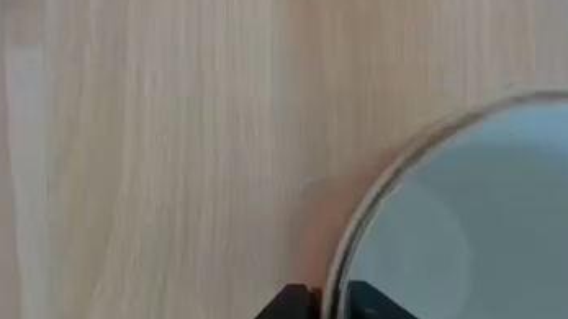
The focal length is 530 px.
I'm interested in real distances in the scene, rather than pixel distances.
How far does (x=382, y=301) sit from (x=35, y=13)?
0.236 metres

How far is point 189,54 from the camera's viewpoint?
22.1 cm

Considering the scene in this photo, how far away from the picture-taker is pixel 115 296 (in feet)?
0.674

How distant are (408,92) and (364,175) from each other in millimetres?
41

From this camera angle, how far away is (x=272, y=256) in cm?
21.7

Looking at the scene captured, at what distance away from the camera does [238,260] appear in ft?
0.705

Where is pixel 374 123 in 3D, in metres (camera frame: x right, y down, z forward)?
(0.038, -0.015, 0.230)

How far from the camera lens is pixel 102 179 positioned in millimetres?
210

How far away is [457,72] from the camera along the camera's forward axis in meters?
0.237

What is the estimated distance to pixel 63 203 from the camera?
0.207 meters

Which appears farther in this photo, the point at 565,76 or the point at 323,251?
the point at 565,76

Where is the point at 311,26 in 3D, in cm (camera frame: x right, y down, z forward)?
(1.2, -5.5, 23.0)

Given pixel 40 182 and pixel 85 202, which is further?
pixel 40 182

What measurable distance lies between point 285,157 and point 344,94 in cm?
3.7

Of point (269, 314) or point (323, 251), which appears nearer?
point (269, 314)

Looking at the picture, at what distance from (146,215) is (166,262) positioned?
0.068 feet

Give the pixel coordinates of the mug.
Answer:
(536,257)

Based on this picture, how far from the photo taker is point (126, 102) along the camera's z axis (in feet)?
0.704
